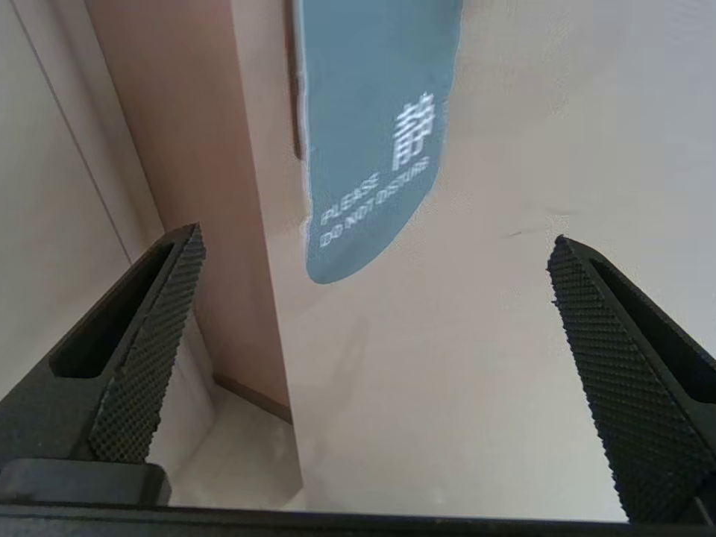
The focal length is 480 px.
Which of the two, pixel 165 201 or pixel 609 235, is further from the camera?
pixel 165 201

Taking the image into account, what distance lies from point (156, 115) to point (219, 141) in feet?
0.301

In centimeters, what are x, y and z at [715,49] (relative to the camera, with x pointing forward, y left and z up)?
(19.1, -13.7, 8.4)

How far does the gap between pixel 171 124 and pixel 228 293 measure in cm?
33.4

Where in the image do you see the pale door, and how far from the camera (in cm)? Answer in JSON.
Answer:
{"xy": [524, 336], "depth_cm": 33.6}

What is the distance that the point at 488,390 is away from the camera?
0.396m

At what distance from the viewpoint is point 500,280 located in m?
0.309

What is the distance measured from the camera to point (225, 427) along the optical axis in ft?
3.345

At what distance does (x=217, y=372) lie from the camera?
3.341 ft

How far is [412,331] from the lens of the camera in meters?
0.378

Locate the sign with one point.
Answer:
(368, 111)

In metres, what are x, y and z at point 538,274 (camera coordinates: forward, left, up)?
(0.293, -0.107, -0.003)

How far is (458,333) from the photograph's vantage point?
360 mm

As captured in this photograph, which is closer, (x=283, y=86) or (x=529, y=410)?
(x=283, y=86)

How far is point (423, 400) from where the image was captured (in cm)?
44.4

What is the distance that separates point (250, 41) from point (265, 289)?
0.594 meters

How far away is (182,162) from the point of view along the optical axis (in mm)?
665

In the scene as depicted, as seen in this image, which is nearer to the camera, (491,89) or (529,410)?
(491,89)

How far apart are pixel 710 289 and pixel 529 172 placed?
0.114 m
